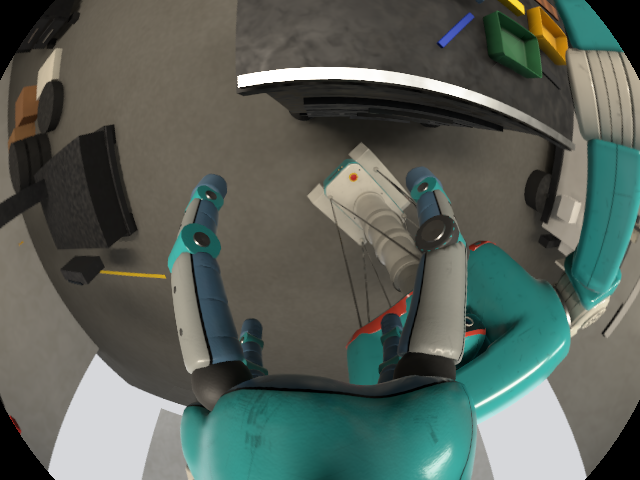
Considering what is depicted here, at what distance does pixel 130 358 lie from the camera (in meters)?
2.706

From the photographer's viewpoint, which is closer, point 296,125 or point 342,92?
point 342,92

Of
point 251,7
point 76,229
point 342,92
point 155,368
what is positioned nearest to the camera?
point 251,7

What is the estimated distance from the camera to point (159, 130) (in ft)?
3.404

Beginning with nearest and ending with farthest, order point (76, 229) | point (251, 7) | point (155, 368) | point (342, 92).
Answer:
1. point (251, 7)
2. point (342, 92)
3. point (76, 229)
4. point (155, 368)

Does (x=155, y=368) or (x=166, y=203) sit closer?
(x=166, y=203)

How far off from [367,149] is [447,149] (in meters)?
0.610

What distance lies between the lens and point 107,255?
1.503 metres

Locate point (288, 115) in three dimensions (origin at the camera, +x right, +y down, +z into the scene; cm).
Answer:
(-18.0, -71.0, 108.0)

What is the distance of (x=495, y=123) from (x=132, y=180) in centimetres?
217.4

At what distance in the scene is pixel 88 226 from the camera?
0.947m

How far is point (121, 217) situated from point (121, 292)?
4.225ft

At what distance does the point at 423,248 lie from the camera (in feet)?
0.199

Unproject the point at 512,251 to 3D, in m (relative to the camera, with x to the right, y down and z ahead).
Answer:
(1.992, 0.119, 1.600)

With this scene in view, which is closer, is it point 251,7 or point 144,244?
point 251,7

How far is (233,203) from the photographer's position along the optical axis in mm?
1328

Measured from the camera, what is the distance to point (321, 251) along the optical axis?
152.2 centimetres

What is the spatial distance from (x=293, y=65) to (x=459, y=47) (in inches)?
12.23

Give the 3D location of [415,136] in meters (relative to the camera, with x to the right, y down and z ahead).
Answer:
(0.592, -0.641, 1.140)

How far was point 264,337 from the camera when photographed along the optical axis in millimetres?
2015

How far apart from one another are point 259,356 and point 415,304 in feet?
0.342

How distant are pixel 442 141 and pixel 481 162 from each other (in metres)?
0.396

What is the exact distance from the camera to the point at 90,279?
34.63 inches
